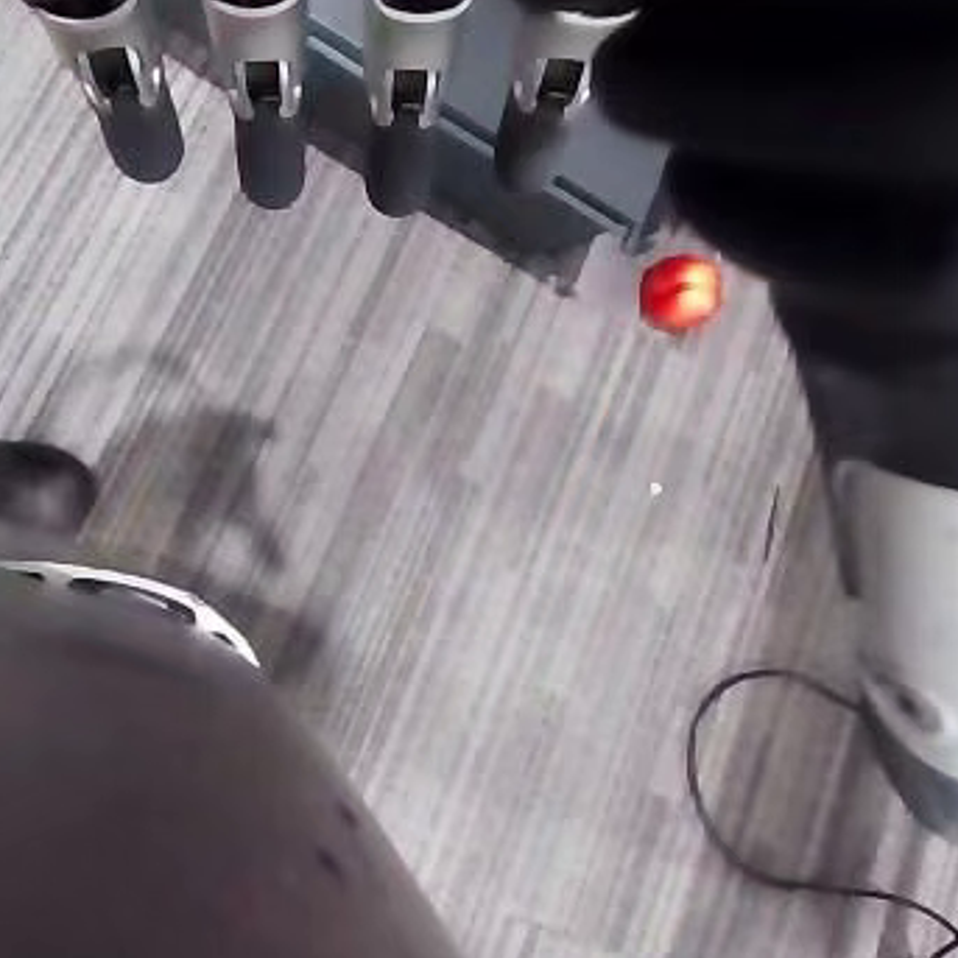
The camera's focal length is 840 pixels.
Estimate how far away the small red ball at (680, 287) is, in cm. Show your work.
Physical size ≈ 6.9 cm
Edge pixels: (680, 252), (680, 333)
Size in pixels = 333 - 252 = 81 px
Distance from the camera = focal length × physical size / size in pixels = 840 × 6.9 / 81 = 71.6 cm
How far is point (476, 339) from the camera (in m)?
0.709
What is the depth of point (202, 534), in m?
0.622
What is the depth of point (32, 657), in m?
0.153
